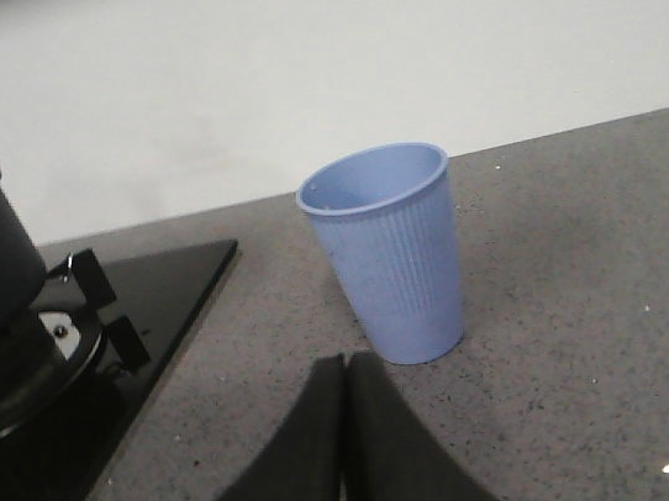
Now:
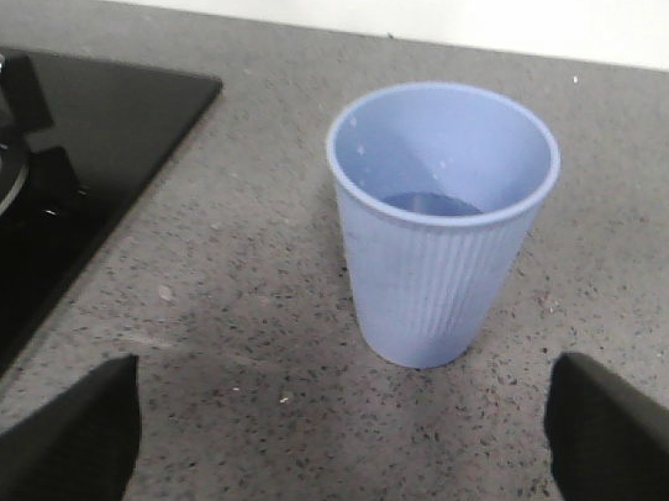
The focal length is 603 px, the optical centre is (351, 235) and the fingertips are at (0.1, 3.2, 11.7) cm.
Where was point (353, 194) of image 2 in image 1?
[316, 214]
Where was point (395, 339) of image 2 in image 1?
[395, 334]
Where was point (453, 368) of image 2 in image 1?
[453, 354]
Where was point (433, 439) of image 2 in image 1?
[447, 400]
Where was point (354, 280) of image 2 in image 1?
[351, 297]
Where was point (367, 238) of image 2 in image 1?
[339, 247]
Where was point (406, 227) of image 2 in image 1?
[357, 220]
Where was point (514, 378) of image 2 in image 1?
[501, 345]
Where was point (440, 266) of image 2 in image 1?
[393, 244]
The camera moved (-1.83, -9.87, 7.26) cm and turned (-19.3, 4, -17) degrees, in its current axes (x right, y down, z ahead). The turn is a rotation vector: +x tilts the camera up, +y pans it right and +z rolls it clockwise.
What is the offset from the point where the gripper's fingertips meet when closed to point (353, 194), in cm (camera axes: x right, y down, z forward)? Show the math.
Same point in image 1: (316, 214)
Lens distortion: small
Without the rotation = (316, 214) rotated by (19.3, -4, 17) degrees = (310, -15)
Shift in y = -15 − 194 = -209 px
Pixels from centre = -15 − 235 = -250 px
Depth = (focal length × move down − pixels from centre × move ahead) ÷ shift = (603 × (-9.87) − (-250) × 7.26) ÷ (-209) = (-5951.61 − (-1815)) ÷ (-209) = -4136.61 ÷ (-209) = 19.8 cm
Right of the camera = (x − centre x) × depth ÷ focal length = (353 − 351) × 19.8 ÷ 603 = 0.1 cm
Down from the camera = (y − centre y) × depth ÷ focal length = (194 − 235) × 19.8 ÷ 603 = -1.3 cm
From the fingertips = (right, down, depth) − fingertips = (0.1, -1.3, 19.8) − (0.1, 3.2, 11.7) = (0.0, -4.5, 8.1) cm
Between the fingers? no
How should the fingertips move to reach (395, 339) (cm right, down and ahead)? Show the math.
Same point in image 1: (395, 334)
Lens distortion: small
Without the rotation = (395, 334) rotated by (19.3, -4, 17) degrees = (352, 134)
Shift in y = 134 − 339 = -205 px
Pixels from centre = 134 − 235 = -101 px
Depth = (focal length × move down − pixels from centre × move ahead) ÷ shift = (603 × (-9.87) − (-101) × 7.26) ÷ (-205) = (-5951.61 − (-733.26)) ÷ (-205) = -5218.35 ÷ (-205) = 25.5 cm
Right of the camera = (x − centre x) × depth ÷ focal length = (395 − 351) × 25.5 ÷ 603 = 1.9 cm
Down from the camera = (y − centre y) × depth ÷ focal length = (339 − 235) × 25.5 ÷ 603 = 4.4 cm
From the fingertips = (right, down, depth) − fingertips = (1.9, 4.4, 25.5) − (0.1, 3.2, 11.7) = (1.8, 1.2, 13.8) cm
Between the fingers? no
